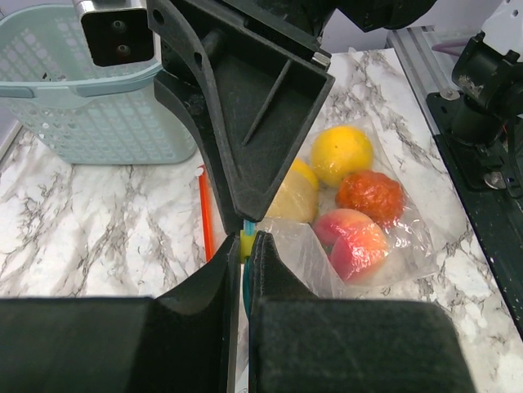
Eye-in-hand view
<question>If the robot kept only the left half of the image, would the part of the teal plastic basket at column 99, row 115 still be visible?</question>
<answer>yes</answer>
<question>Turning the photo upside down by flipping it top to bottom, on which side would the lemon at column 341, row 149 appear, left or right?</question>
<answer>right</answer>
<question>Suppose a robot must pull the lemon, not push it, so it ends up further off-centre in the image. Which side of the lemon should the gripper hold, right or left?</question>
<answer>right</answer>
